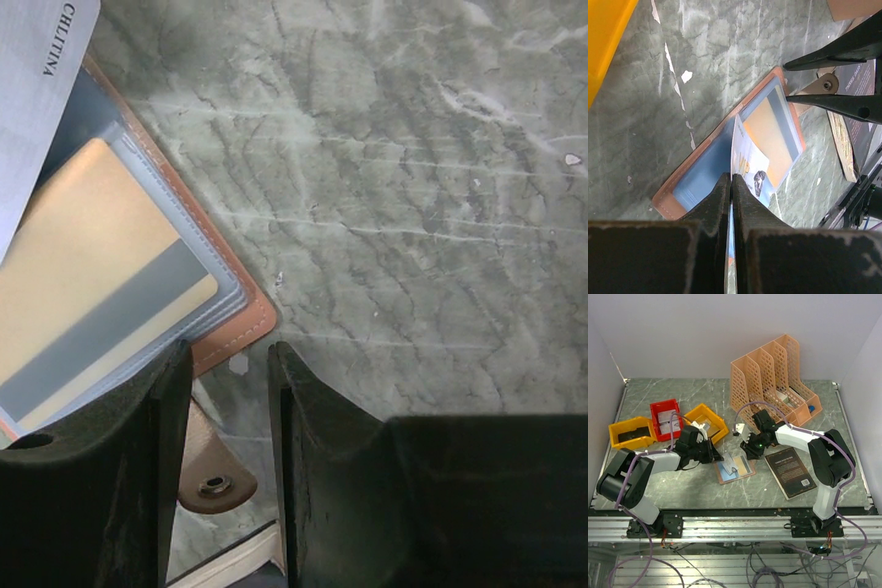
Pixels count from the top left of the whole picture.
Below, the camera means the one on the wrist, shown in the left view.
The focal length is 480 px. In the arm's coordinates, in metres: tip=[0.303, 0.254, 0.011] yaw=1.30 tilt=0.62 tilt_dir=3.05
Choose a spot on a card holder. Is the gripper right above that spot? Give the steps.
Card holder: pixel (250, 321)
Where the gripper would land: (237, 344)
Gap right in the picture ≈ 0.004 m
Gap up in the picture ≈ 0.007 m
Picture right, in the arm's axes = (cos(yaw), sin(yaw)) = (cos(1.30), sin(1.30)) = (0.267, 0.964)
Picture up, in the arm's axes = (-sin(yaw), cos(yaw)) = (-0.964, 0.267)
Move = gap right · picture right + gap up · picture up = 0.004 · (0.267, 0.964) + 0.007 · (-0.964, 0.267) = (-0.006, 0.006) m
New position = tip + move = (0.303, 0.254) + (-0.006, 0.006) = (0.297, 0.260) m
Distance to move = √((-0.006)² + 0.006²) = 0.008 m
Lined up (within 0.02 m)? 0.008 < 0.02, so yes
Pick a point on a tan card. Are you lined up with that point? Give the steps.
Tan card: pixel (68, 288)
Where the gripper would land: (237, 344)
Gap right in the picture ≈ -0.049 m
Gap up in the picture ≈ 0.019 m
Picture right, in the arm's axes = (cos(yaw), sin(yaw)) = (cos(1.30), sin(1.30)) = (0.267, 0.964)
Picture up, in the arm's axes = (-sin(yaw), cos(yaw)) = (-0.964, 0.267)
Move = gap right · picture right + gap up · picture up = -0.049 · (0.267, 0.964) + 0.019 · (-0.964, 0.267) = (-0.031, -0.042) m
New position = tip + move = (0.303, 0.254) + (-0.031, -0.042) = (0.272, 0.212) m
Distance to move = √((-0.031)² + (-0.042)²) = 0.052 m
Lined up (within 0.02 m)? 0.052 ≥ 0.02, so no
